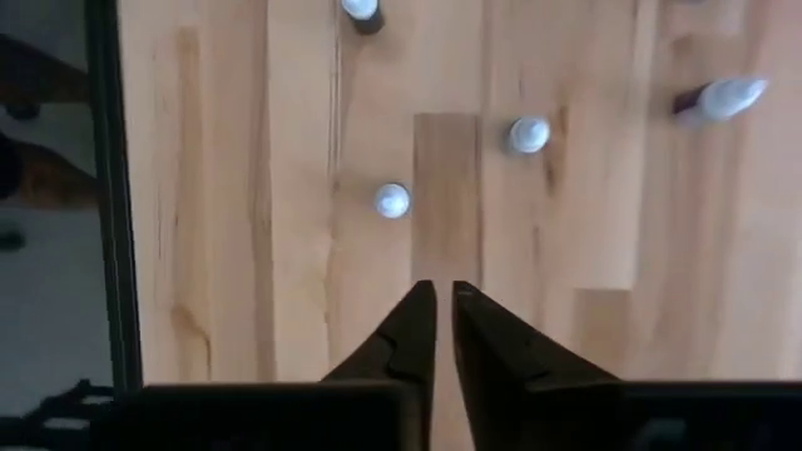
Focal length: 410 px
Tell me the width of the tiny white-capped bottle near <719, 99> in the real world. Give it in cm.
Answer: The span of the tiny white-capped bottle near <719, 99> from edge to edge is 2.0 cm.
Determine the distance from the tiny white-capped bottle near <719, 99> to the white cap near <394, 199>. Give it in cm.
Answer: Measured in 3D, the distance from the tiny white-capped bottle near <719, 99> to the white cap near <394, 199> is 16.4 cm.
